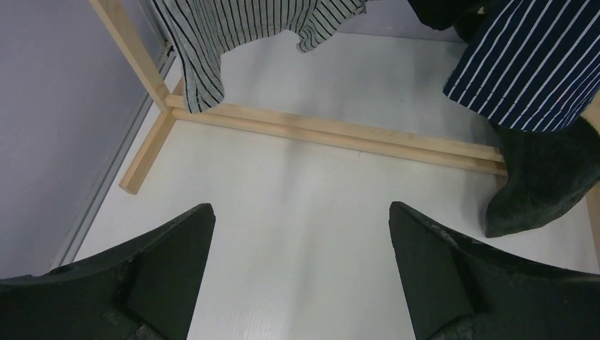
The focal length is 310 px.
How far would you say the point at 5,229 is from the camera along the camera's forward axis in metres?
0.352

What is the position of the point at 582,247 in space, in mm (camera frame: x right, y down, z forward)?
(331, 91, 361)

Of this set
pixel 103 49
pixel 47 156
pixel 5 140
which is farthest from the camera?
pixel 103 49

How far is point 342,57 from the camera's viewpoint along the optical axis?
52.6 centimetres

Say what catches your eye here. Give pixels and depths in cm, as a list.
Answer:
- worktop (304,185): 40.9 cm

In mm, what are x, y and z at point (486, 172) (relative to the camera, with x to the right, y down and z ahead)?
(243, 2, 407)

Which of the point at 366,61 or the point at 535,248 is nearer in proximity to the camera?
the point at 535,248

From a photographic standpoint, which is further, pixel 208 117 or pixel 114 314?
pixel 208 117

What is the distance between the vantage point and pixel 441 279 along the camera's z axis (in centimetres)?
9.3

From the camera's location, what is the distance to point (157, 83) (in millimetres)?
410

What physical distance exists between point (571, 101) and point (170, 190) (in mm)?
412

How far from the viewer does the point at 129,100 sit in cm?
50.7

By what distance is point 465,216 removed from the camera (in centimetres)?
38.2

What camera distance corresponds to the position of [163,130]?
445 mm

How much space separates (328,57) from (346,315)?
1.327 feet

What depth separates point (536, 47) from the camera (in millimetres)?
147

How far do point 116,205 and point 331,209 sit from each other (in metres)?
0.284

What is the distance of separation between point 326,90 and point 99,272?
454 millimetres
